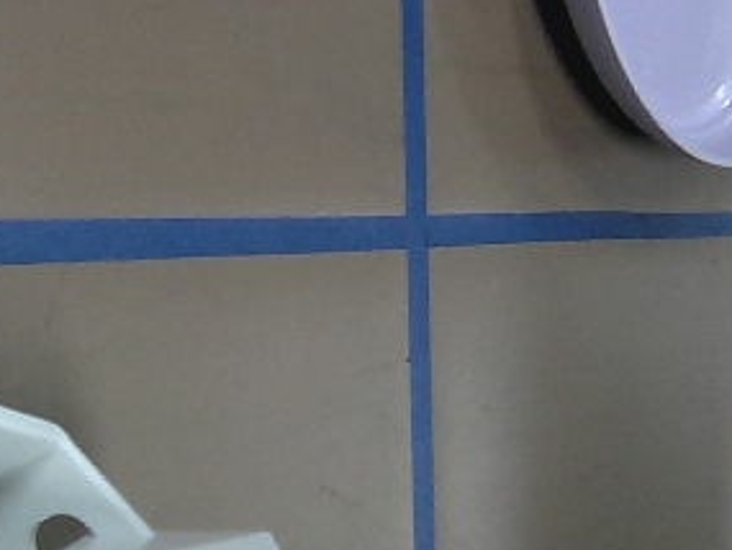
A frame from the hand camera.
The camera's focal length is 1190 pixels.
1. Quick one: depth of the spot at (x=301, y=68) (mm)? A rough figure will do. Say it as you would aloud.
Three hundred twenty-four millimetres.
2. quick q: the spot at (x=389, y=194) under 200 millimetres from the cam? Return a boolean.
False
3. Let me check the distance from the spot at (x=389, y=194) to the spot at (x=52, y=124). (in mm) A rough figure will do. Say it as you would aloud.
One hundred fourteen millimetres.
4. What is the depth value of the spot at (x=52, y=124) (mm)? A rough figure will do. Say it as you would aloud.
Two hundred sixty-six millimetres.
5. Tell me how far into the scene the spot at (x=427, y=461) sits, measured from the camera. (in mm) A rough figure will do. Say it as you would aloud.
Three hundred sixty-three millimetres.
